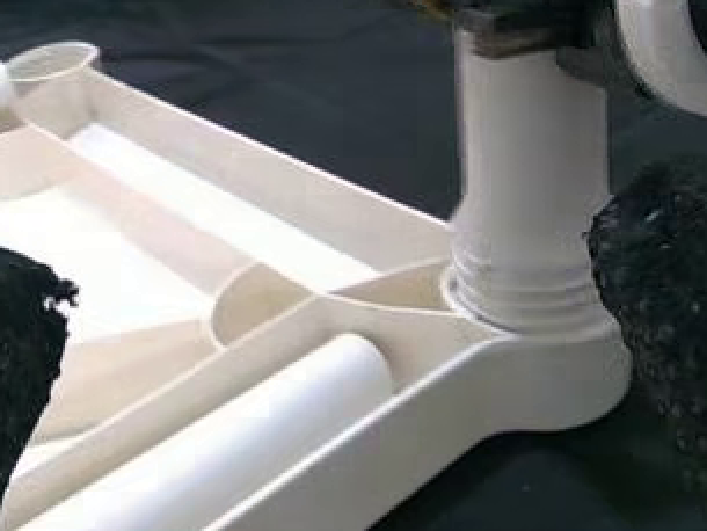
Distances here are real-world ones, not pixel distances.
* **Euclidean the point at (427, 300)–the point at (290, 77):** 24.3 cm
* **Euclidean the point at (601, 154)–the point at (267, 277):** 11.1 cm
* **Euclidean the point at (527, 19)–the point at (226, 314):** 13.9 cm
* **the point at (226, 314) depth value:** 29.3 cm
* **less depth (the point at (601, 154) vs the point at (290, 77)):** the point at (601, 154)
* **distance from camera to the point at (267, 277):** 30.0 cm
